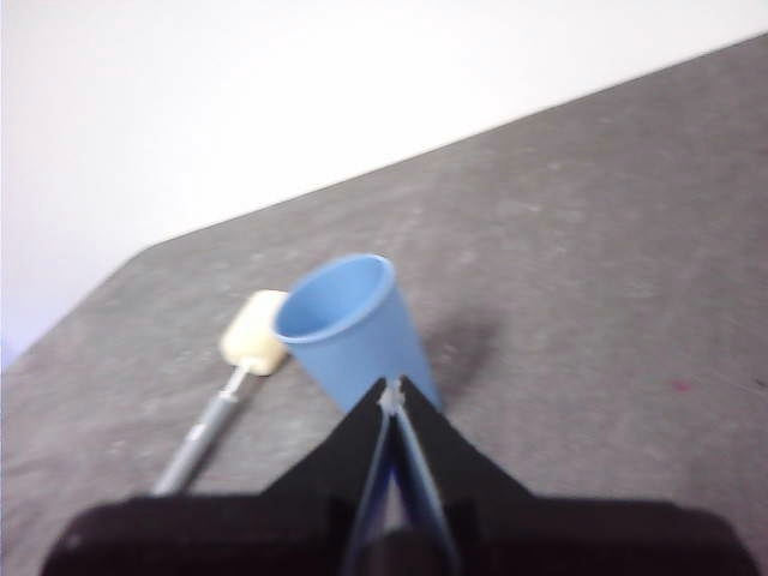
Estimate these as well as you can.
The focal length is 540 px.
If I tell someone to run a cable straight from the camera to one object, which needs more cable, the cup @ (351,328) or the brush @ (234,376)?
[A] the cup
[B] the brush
B
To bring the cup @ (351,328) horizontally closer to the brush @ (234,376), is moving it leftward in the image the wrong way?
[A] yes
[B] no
B
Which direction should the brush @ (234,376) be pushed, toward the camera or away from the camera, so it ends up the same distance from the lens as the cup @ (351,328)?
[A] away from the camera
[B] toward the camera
B
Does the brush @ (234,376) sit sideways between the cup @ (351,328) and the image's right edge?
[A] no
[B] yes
A
